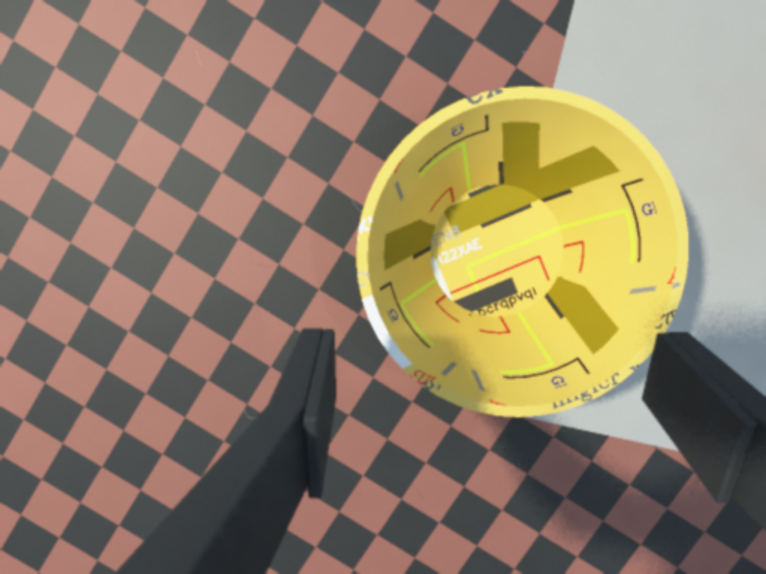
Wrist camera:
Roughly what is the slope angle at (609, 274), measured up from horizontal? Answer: around 61 deg
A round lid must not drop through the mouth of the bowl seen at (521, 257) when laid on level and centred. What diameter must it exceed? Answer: around 3.3 in
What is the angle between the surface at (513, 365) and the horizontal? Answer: around 61 deg
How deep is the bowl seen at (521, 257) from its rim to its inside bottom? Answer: around 1.4 in
